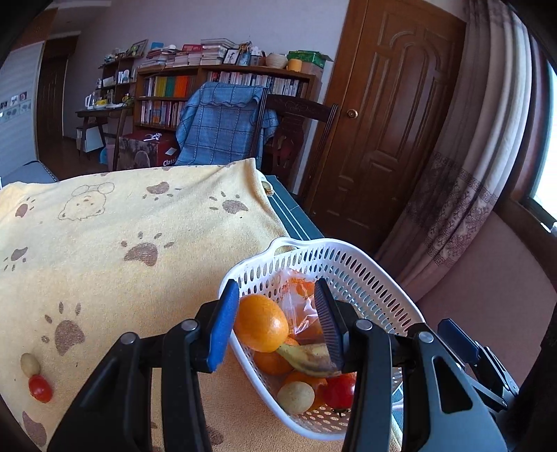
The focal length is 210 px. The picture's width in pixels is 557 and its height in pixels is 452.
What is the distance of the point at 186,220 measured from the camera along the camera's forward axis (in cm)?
29.1

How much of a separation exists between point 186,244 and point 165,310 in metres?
0.094

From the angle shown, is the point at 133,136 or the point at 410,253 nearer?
the point at 410,253

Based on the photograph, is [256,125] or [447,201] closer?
[447,201]

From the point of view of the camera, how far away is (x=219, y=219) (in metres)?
0.309

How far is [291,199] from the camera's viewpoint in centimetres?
44.7

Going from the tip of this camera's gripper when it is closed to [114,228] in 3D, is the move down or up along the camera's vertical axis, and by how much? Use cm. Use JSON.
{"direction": "up", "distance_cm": 3.6}

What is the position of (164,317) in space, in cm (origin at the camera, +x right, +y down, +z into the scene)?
(-11.1, 8.8, 17.9)

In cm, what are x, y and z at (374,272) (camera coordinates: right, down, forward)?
(10.3, 4.5, 20.7)

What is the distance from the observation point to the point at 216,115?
3.636 ft

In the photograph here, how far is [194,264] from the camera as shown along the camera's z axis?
238 millimetres

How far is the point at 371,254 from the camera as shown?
1.580 m

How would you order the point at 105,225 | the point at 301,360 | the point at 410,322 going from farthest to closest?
the point at 105,225, the point at 410,322, the point at 301,360

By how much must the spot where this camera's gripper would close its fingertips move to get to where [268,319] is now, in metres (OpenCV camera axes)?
(-0.005, 0.024, 0.000)

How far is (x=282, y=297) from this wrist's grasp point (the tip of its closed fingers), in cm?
5.1

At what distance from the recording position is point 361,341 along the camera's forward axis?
0.230 ft

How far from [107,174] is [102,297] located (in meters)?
0.285

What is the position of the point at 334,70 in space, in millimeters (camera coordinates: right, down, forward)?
(373, -1036, 1072)

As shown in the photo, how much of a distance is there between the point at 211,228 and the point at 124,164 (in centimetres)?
166.4

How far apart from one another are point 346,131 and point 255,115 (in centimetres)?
61.9

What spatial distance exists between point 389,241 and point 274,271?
1347 mm

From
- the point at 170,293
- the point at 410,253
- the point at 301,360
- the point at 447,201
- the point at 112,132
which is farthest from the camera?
the point at 112,132

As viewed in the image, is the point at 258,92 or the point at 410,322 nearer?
the point at 410,322

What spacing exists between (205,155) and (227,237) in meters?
1.103

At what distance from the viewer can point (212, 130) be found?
1147mm

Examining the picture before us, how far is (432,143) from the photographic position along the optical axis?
1.065 m

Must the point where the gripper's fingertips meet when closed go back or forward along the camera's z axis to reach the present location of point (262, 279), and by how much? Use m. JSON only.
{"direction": "forward", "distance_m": 0.064}
